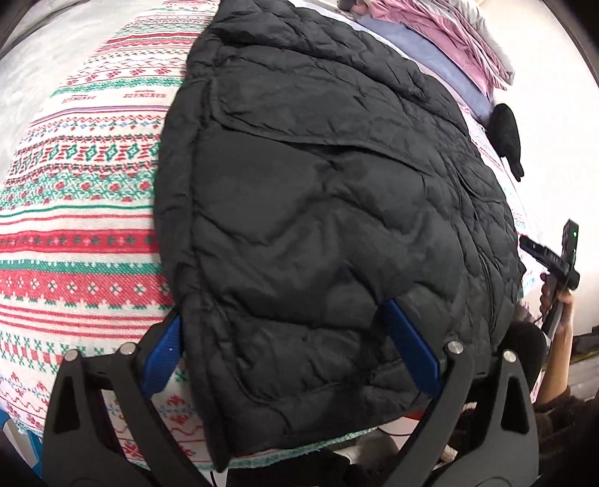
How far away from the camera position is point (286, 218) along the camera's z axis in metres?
0.111

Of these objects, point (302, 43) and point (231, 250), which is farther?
point (302, 43)

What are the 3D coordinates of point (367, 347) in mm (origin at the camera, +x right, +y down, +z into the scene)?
(40, 57, 105)

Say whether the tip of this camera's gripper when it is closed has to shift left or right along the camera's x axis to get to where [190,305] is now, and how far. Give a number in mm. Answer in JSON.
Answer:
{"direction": "left", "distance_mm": 42}

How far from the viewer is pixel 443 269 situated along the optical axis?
138mm

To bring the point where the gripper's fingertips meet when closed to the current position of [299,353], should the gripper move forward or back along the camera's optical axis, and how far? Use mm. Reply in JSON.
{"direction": "back", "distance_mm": 36}

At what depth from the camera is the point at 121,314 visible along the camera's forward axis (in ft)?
0.286

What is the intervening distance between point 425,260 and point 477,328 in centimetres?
10.7

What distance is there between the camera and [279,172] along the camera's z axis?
0.118m

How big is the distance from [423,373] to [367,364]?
43mm

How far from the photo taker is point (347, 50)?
22.6cm

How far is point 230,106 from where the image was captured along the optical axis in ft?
0.420

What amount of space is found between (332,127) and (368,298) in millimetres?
110

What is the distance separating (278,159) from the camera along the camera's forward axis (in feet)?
0.397

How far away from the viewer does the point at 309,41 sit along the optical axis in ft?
0.647

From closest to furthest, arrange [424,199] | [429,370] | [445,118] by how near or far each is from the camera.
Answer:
[429,370]
[424,199]
[445,118]

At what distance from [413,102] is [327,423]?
409mm

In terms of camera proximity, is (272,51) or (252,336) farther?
(272,51)

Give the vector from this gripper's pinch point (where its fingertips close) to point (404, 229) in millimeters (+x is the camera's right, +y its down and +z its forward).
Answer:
(72, -40, 3)

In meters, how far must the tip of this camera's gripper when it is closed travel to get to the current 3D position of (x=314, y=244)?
0.040

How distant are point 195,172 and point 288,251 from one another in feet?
0.204

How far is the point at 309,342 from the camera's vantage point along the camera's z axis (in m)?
0.098

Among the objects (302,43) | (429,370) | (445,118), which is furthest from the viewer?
(445,118)

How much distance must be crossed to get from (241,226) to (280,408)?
0.285ft

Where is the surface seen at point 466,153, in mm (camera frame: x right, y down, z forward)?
(304, -147, 291)

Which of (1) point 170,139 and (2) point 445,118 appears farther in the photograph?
(2) point 445,118

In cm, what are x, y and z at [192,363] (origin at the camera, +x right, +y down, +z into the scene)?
(-4.2, 5.3, 8.1)
